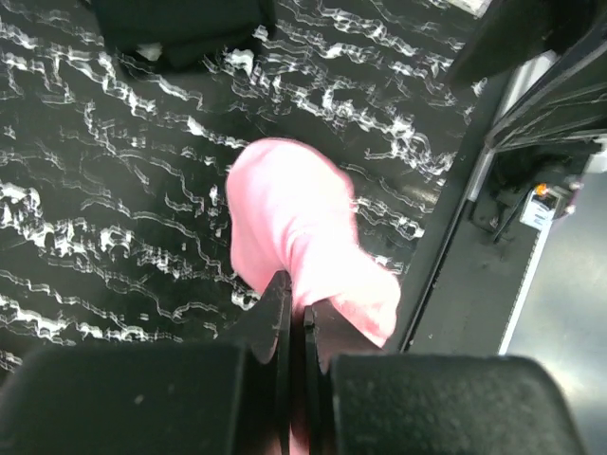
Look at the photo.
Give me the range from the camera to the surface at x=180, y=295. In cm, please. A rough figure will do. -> 48
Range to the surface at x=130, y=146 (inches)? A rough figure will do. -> 20
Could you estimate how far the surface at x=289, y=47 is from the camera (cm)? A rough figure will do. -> 55
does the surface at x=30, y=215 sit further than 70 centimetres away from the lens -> no
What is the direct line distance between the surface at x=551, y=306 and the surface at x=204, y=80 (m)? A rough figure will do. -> 0.60
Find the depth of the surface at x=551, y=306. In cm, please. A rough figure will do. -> 53
